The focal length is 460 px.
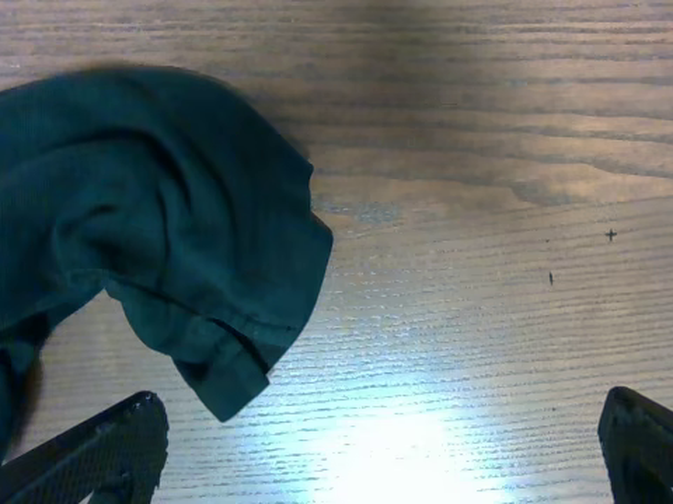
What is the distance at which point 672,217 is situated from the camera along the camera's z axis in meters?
0.219

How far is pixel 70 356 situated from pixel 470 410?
193mm

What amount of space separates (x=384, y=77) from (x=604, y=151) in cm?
11.8

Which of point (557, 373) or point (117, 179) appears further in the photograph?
point (557, 373)

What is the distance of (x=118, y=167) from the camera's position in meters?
0.193

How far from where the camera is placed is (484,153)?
222mm

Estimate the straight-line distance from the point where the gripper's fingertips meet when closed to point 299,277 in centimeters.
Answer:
12.3

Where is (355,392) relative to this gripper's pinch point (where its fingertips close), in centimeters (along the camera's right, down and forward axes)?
(0.3, 3.5, 12.6)

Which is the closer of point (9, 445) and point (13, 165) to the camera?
point (13, 165)

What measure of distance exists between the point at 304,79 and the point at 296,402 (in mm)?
157

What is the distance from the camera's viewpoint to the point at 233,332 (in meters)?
0.217

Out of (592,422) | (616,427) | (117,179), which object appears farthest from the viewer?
(592,422)

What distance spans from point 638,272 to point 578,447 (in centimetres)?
9.4

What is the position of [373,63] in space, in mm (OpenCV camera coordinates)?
(19, -93, 224)

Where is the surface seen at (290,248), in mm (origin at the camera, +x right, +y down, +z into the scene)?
(-21, -2, 214)

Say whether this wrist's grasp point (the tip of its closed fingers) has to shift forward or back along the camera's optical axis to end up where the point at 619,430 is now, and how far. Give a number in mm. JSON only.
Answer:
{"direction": "back", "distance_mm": 18}

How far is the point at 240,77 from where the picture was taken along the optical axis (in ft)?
0.738

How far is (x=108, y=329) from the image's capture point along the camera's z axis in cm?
22.4

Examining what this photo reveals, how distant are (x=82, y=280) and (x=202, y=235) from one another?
0.050m

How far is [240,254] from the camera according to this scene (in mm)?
210

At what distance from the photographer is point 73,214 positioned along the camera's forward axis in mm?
194

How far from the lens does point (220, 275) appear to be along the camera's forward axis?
0.209 meters

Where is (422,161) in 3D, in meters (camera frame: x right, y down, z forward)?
(0.043, -0.045, 0.222)

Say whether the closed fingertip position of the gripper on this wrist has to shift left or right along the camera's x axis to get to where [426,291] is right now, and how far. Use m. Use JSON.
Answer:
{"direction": "right", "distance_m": 0.038}

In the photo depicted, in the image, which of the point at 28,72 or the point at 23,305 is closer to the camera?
the point at 23,305

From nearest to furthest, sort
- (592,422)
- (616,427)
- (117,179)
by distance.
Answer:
(616,427) < (117,179) < (592,422)

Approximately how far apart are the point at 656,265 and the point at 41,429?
0.311 m
